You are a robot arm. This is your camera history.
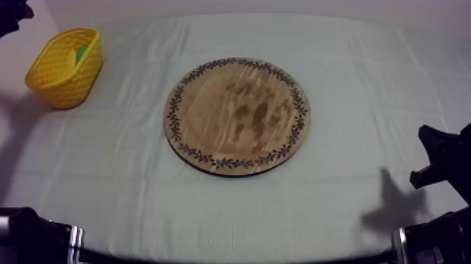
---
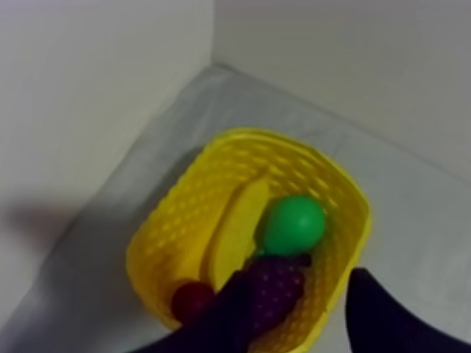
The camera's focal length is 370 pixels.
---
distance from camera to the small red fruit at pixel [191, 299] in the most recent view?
About 33.0 centimetres
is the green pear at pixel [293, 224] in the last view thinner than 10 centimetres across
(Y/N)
Y
